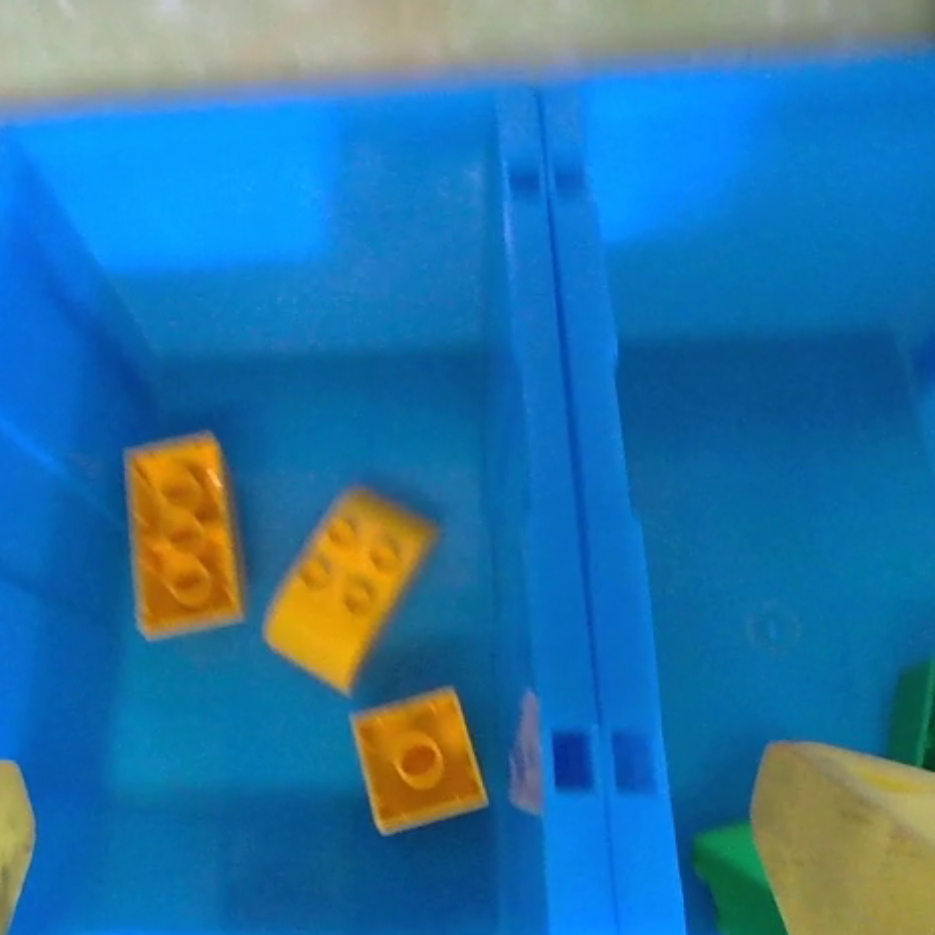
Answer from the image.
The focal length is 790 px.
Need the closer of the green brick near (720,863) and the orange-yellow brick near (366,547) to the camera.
the green brick
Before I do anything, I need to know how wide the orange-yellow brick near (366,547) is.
approximately 33 mm
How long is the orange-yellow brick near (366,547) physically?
approximately 60 mm
